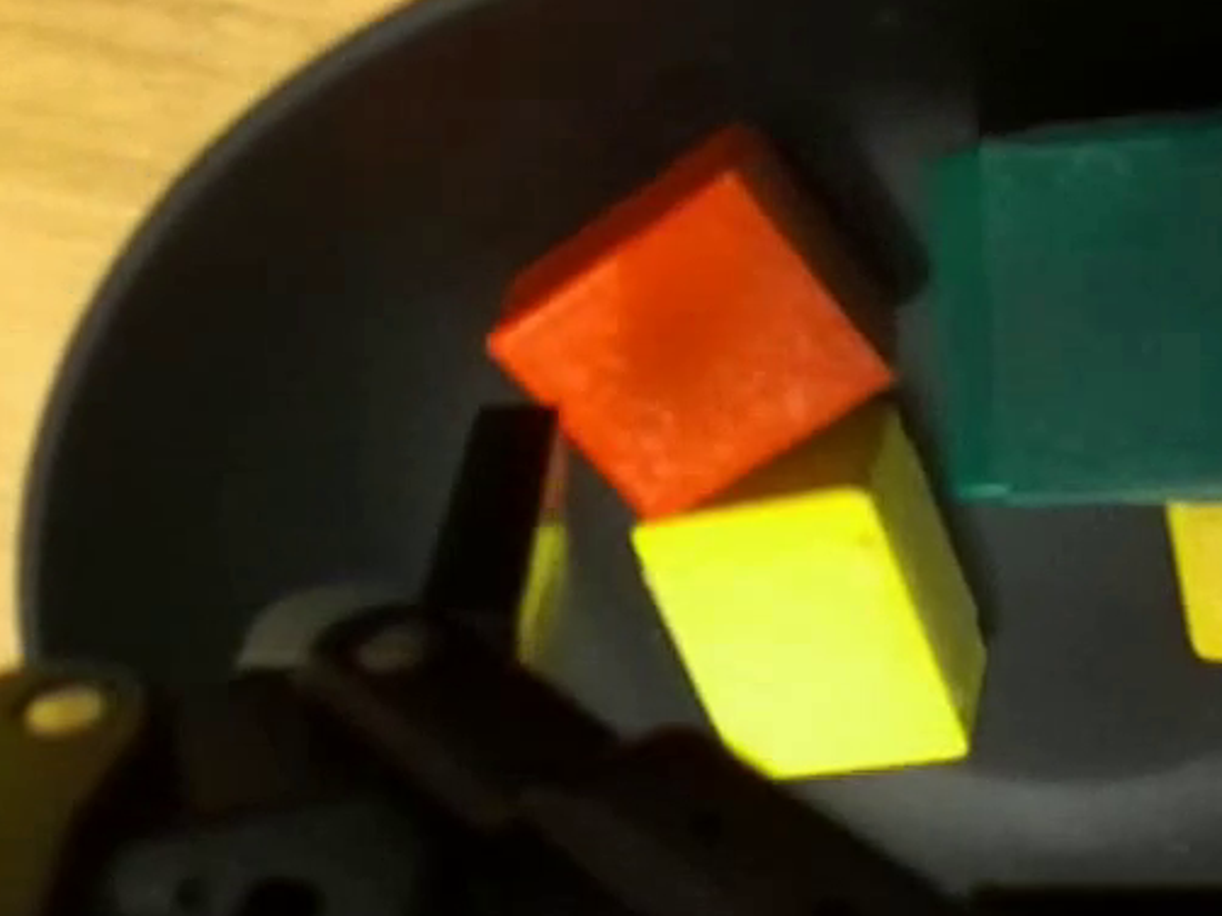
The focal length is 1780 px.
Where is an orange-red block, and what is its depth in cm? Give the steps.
Pixel: (686, 341)
Endpoints: (603, 217), (773, 460)
Size in the image = sqrt((773 - 603)^2 + (460 - 217)^2) = 297 px
Actual size ≈ 2.9 cm
Distance = focal length * actual size / size in the image = 1780 * 2.9 / 297 = 17.4 cm
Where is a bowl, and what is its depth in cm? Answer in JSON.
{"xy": [761, 37], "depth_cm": 16.8}
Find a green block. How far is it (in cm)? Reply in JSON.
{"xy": [1135, 300], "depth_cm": 15.6}
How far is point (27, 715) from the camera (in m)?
0.104
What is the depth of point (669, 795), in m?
0.092
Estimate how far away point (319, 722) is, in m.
0.111
